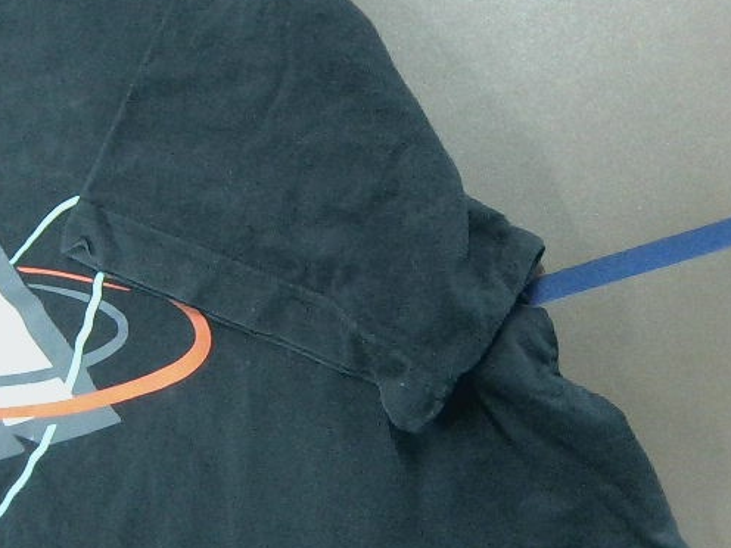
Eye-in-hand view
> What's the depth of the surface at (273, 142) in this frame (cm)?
27.9
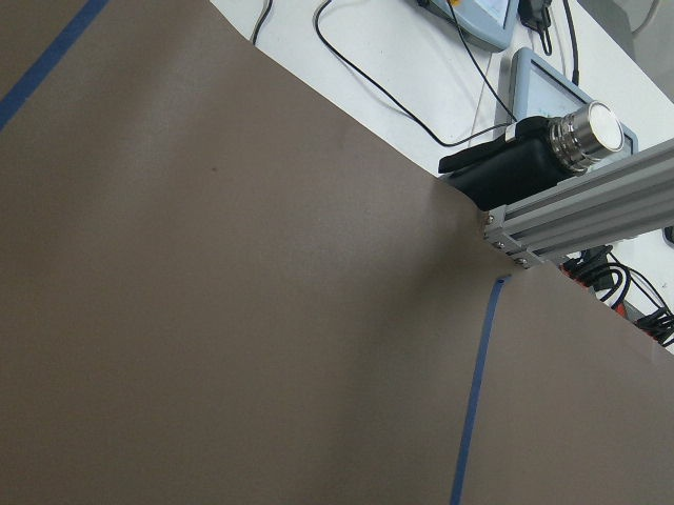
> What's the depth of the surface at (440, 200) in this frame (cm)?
46.1
